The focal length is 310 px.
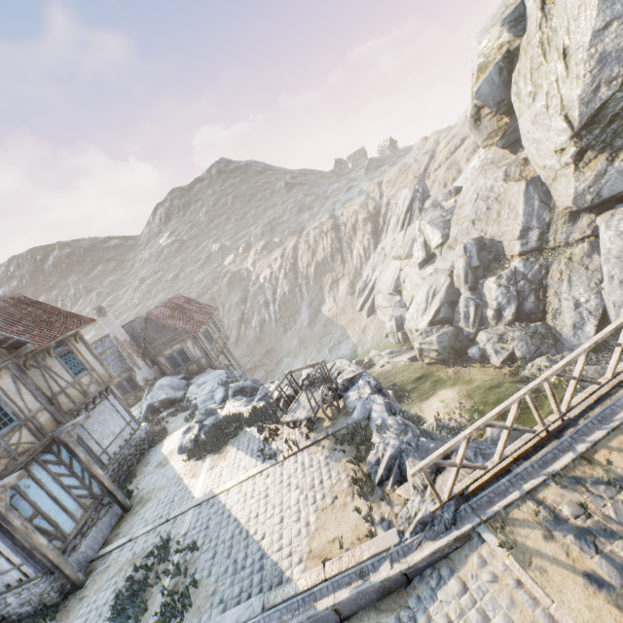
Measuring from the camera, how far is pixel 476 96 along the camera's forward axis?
22922mm

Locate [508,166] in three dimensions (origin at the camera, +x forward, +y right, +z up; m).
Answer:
(24.12, 15.27, 11.20)

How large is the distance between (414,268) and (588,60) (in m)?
20.2

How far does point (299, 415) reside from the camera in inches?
398

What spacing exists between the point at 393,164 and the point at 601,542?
79.7 meters

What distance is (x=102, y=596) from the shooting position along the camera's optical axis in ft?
28.7

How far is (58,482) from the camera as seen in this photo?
10.7 m

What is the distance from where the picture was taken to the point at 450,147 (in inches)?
2004

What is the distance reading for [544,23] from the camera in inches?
667

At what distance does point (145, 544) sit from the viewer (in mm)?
9766

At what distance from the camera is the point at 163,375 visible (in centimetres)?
2431

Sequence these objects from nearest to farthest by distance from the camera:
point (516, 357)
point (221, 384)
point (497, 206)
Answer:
point (221, 384), point (516, 357), point (497, 206)

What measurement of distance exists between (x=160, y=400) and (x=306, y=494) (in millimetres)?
15142

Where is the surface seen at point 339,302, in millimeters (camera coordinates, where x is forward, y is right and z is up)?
(45812, 4080, 1360)

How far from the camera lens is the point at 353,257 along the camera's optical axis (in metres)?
50.2

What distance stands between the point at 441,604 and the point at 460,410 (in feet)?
45.4

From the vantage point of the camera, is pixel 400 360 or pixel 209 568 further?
pixel 400 360

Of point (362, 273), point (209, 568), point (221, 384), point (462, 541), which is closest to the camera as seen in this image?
point (462, 541)

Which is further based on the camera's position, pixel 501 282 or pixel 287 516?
pixel 501 282

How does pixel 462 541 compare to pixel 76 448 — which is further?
pixel 76 448

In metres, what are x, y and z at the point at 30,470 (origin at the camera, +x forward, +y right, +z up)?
(10.13, -9.14, -5.18)

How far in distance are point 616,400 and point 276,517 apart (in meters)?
8.04

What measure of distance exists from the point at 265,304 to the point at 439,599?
49.6 metres
